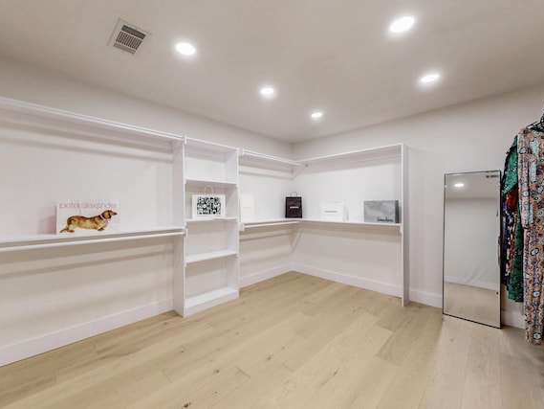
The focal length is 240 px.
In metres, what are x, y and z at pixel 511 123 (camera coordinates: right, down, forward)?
(2.45, -0.84, 2.63)

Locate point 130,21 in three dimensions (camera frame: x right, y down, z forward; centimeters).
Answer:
(-91, -117, 149)

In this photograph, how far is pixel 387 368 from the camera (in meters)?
1.91

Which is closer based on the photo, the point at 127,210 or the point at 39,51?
the point at 39,51

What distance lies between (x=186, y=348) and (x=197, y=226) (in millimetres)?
1408

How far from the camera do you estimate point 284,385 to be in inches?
66.8

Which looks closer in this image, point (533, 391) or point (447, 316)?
point (533, 391)

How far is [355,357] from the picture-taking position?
6.66 feet

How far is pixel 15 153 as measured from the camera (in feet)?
6.06

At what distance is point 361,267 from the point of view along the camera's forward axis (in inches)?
145

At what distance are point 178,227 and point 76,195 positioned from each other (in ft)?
3.15

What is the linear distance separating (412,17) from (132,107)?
2.56 metres

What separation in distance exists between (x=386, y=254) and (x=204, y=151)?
2.86 m

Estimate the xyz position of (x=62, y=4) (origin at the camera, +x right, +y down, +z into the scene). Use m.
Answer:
(-1.23, -1.17, 1.34)

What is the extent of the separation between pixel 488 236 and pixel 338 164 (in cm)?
199

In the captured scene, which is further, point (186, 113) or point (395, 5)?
point (186, 113)

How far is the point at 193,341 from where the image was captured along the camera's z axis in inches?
86.0

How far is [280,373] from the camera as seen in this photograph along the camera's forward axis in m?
1.82

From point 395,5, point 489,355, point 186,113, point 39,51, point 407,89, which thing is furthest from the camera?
point 186,113

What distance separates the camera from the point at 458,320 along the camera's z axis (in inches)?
108

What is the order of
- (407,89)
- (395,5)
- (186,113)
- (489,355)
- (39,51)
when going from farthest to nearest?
(186,113) > (407,89) > (489,355) > (39,51) > (395,5)

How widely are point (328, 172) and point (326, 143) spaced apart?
0.51 m

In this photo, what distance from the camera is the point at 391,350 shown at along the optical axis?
2152 millimetres
